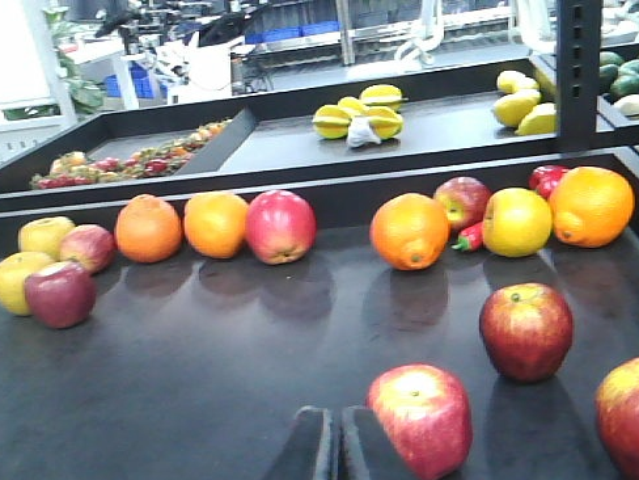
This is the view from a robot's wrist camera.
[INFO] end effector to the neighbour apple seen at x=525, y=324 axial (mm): 375
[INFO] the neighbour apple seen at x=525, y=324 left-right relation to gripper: right
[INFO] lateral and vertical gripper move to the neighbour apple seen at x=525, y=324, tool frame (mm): 159 right; 139 down
